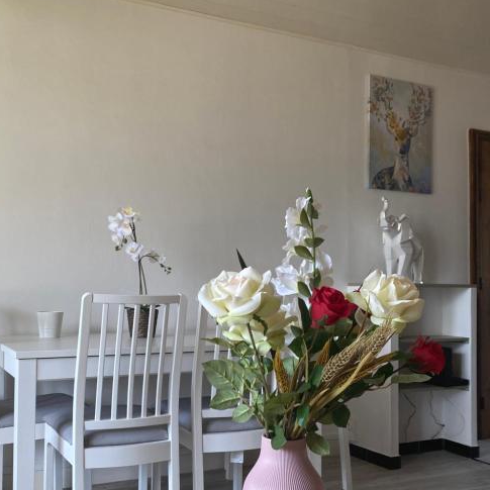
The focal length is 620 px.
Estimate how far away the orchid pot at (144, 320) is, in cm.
296.7
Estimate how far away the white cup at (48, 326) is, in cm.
285.9
